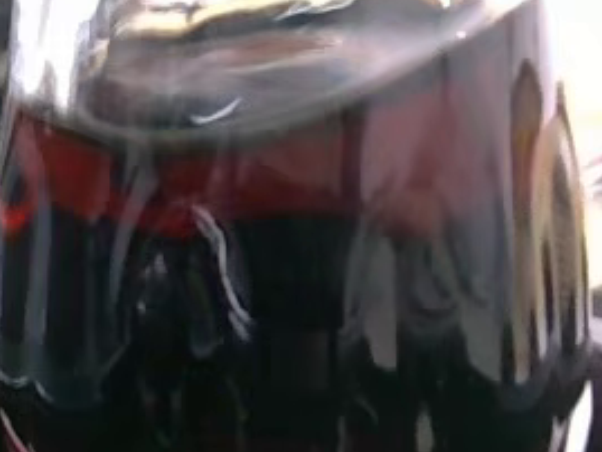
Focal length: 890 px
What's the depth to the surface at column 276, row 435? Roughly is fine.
about 6 cm
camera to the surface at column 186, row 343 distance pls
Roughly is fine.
about 6 cm
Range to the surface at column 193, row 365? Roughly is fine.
about 6 cm
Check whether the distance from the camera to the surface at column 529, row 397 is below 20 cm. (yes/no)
yes
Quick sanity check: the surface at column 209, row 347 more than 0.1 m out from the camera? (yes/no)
no
